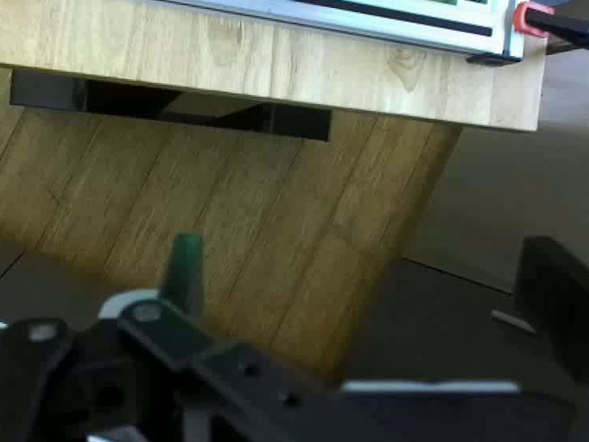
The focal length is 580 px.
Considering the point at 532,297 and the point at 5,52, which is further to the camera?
the point at 5,52

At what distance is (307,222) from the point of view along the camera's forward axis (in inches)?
53.74

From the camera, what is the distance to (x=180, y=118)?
1220mm

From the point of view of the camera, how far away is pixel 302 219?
4.463ft

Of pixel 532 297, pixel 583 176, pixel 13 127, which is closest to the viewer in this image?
pixel 532 297

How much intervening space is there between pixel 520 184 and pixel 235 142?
1.933 ft

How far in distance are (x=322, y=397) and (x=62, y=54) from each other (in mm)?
439

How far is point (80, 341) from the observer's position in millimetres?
112

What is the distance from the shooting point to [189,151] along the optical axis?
4.168 feet

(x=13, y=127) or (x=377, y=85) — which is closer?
(x=377, y=85)

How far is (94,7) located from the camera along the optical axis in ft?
1.489

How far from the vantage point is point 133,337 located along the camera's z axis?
108 millimetres

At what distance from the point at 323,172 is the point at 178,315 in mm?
1260

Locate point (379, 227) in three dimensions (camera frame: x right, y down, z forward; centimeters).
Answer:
(20.1, 1.5, 141.7)

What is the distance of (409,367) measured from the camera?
3.672ft

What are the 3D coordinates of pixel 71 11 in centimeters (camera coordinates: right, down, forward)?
(-17.9, -16.8, 44.9)

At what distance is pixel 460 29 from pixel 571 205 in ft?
1.714

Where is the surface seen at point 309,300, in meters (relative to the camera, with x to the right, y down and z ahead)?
(0.033, 0.185, 1.383)

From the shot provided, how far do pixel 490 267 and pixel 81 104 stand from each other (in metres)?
0.829

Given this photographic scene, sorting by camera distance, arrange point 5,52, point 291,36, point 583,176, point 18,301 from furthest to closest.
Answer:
point 583,176, point 18,301, point 291,36, point 5,52

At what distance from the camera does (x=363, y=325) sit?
135.7 centimetres

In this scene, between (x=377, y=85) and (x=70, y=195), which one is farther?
(x=70, y=195)

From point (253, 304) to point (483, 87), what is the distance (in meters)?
0.888
